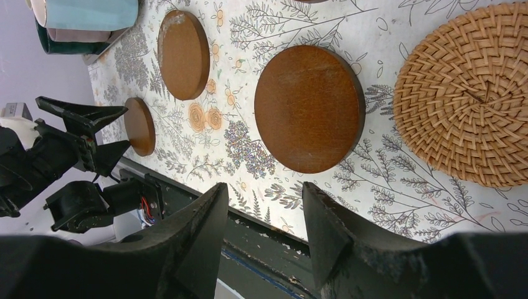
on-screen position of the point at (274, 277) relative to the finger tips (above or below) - Below
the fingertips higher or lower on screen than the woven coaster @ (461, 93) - Lower
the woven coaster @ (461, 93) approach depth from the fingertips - 4.5 cm
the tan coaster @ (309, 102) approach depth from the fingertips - 9.3 cm
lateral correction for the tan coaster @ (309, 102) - Right: 3.6 cm
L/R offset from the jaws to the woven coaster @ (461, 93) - Right: 11.4 cm
